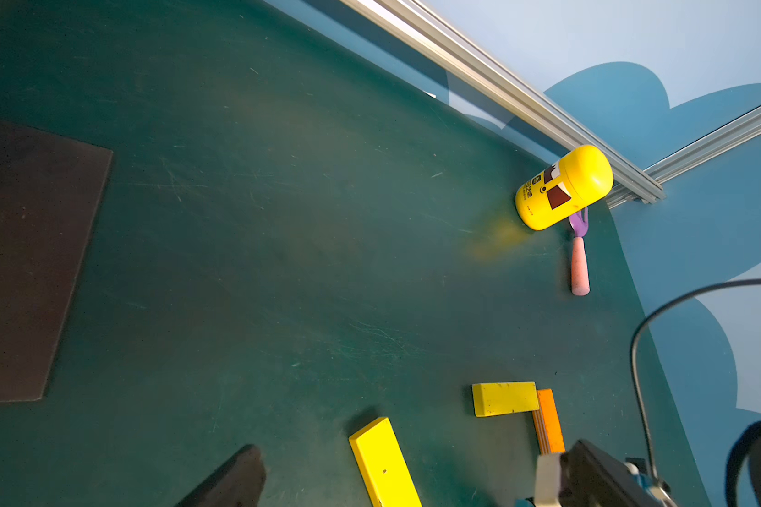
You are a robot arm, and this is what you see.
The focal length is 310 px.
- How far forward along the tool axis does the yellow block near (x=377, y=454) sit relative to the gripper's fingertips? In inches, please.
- Approximately 3.0 inches.
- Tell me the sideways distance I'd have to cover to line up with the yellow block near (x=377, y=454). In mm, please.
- That's 28 millimeters to the left.
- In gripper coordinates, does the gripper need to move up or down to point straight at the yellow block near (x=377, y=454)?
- Go down.
